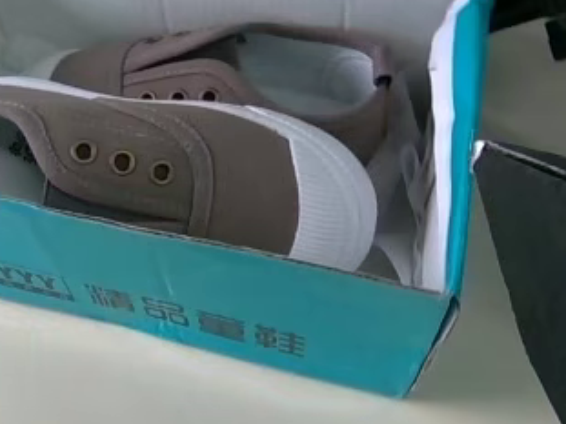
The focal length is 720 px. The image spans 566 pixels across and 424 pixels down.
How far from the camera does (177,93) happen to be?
26.1 centimetres

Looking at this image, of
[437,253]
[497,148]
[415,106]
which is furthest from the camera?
[415,106]

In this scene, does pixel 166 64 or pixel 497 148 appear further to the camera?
pixel 166 64

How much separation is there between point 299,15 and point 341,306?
5.02 inches

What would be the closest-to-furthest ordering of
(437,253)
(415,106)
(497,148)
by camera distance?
(497,148) → (437,253) → (415,106)

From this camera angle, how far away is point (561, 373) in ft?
0.290

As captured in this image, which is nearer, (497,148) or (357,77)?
(497,148)

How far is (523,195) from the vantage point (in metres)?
0.097

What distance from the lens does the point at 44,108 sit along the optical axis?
0.221m

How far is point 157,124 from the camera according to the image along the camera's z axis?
22.4 centimetres

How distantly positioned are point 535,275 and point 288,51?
0.206 metres

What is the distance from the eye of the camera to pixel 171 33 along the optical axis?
293 mm

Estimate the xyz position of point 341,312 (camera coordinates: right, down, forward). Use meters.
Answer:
(0.015, 0.027, 0.204)

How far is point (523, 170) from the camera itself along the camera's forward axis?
97 millimetres

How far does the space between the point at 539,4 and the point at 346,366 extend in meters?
0.148

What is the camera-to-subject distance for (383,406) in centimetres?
24.3

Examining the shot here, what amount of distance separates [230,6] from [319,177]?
0.313 feet

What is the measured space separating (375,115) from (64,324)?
137 mm

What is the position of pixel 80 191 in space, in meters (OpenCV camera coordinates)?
(-0.064, -0.006, 0.224)

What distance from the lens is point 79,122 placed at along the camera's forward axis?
22.2 cm

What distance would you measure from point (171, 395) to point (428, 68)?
5.92 inches

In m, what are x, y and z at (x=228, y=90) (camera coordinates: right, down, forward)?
(-0.020, -0.044, 0.256)
